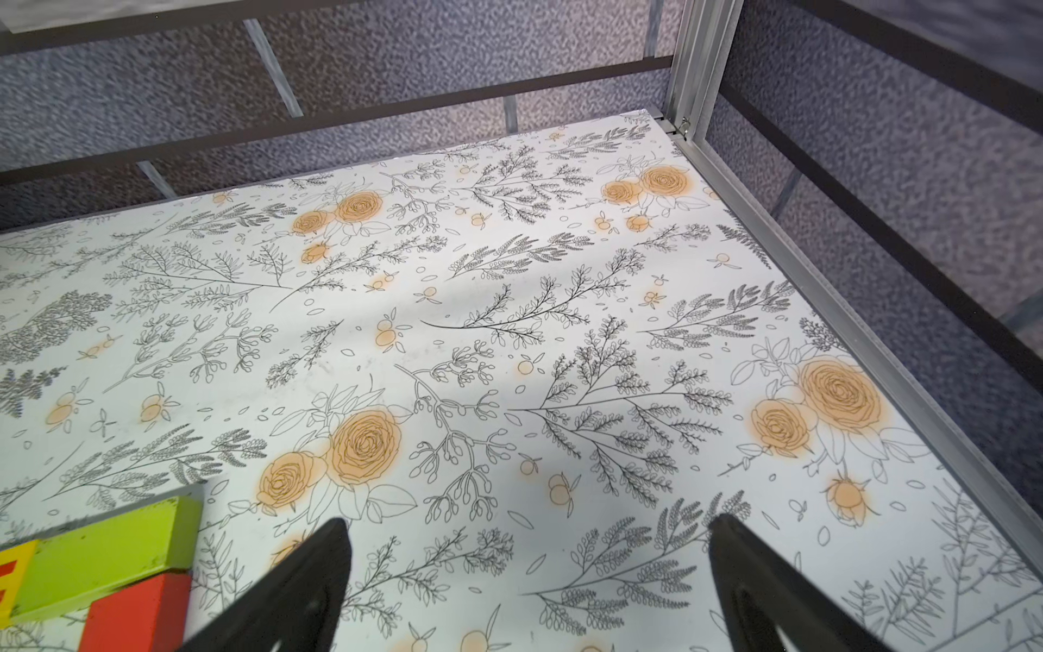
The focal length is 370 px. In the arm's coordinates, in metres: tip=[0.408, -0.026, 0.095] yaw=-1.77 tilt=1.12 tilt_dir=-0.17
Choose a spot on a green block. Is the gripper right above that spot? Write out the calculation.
Green block: pixel (108, 557)
Spot straight below the gripper: (541, 574)
Offset right in the picture: about -0.188 m
Offset up in the picture: about 0.004 m
Picture right, in the arm's axes = (cos(yaw), sin(yaw)) = (cos(-1.77), sin(-1.77)) = (-0.198, -0.980)
Picture up, in the arm's axes = (-sin(yaw), cos(yaw)) = (0.980, -0.198)
Move = offset right * picture right + offset up * picture up = -0.188 * (-0.198, -0.980) + 0.004 * (0.980, -0.198) = (0.041, 0.183) m
Goal = tip + move = (0.408, -0.026) + (0.041, 0.183) = (0.449, 0.157) m
Distance to move = sqrt(0.041^2 + 0.183^2) = 0.188 m
Lined up (within 0.02 m)? 0.188 >= 0.02, so no
